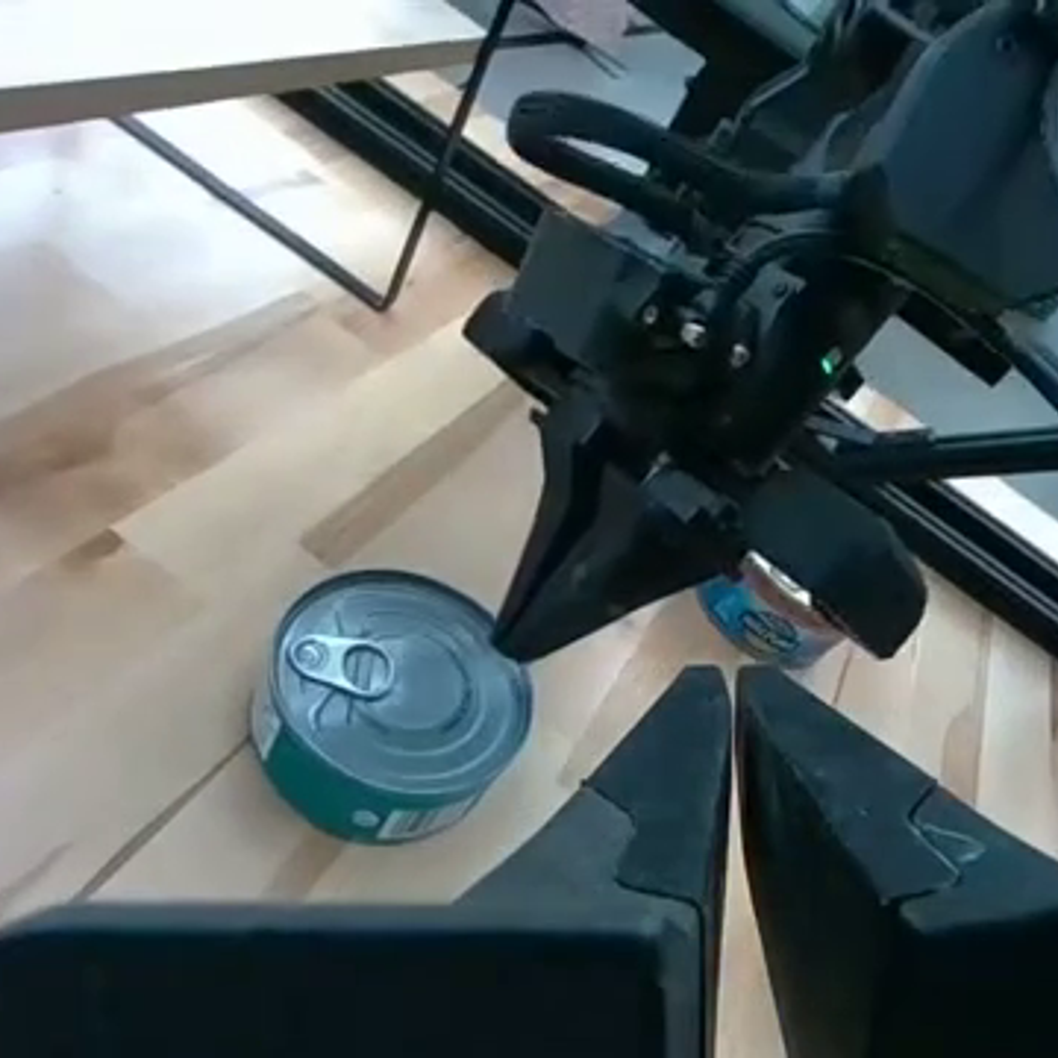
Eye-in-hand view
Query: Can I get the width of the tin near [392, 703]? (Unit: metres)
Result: 0.081
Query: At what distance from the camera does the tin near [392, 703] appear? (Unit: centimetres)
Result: 29.4
